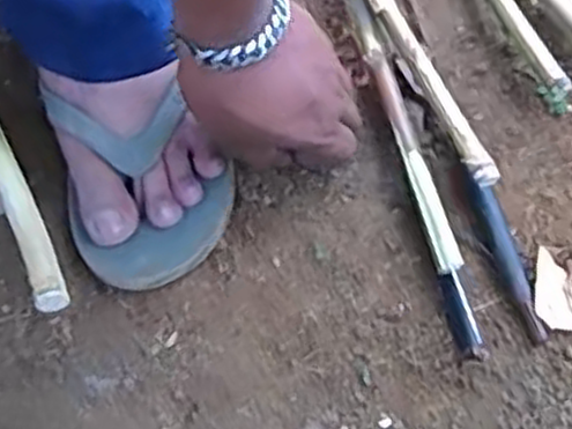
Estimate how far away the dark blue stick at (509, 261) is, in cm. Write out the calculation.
Edges: (479, 183), (539, 344)
Physical size ≈ 10.9 cm
Apparent size = √((539 - 479)² + (344 - 183)²) = 172 px
Focal length ≈ 870 px
Depth = focal length × physical size / apparent size = 870 × 10.9 / 172 = 55.1 cm
